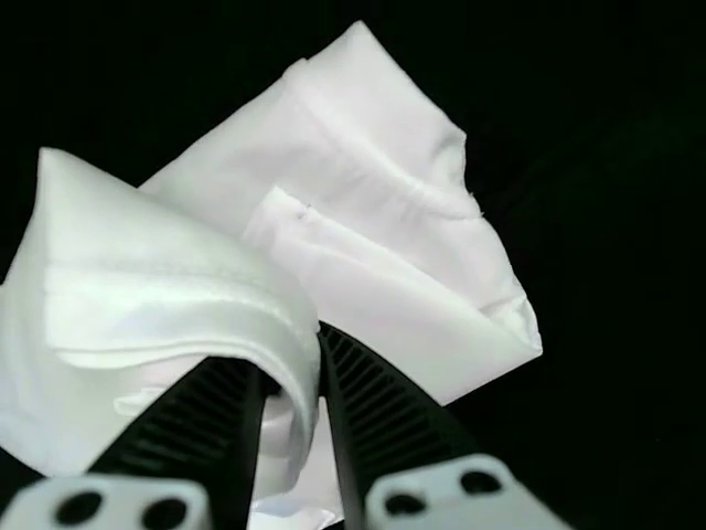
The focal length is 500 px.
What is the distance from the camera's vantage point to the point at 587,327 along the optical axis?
167 millimetres

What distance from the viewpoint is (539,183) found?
0.157 m

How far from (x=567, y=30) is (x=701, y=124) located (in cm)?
5.0

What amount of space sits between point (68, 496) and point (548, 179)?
0.146m

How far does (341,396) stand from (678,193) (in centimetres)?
12.7

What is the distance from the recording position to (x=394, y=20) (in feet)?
0.485

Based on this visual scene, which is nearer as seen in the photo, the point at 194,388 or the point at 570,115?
the point at 194,388

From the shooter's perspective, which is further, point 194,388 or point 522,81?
point 522,81

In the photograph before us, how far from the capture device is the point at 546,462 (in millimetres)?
178

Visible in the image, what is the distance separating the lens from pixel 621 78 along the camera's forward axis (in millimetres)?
149

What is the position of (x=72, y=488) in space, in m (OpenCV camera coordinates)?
(-0.038, 0.033, 0.072)

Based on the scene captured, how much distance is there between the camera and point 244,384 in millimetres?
104

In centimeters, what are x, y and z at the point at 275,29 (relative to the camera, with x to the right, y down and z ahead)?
(-2.0, -6.8, 15.0)

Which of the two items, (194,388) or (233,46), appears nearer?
(194,388)

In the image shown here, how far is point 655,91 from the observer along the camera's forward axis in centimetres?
15.0

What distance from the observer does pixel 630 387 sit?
0.171 m

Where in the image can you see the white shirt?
(375, 254)

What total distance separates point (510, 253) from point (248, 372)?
9.5 centimetres
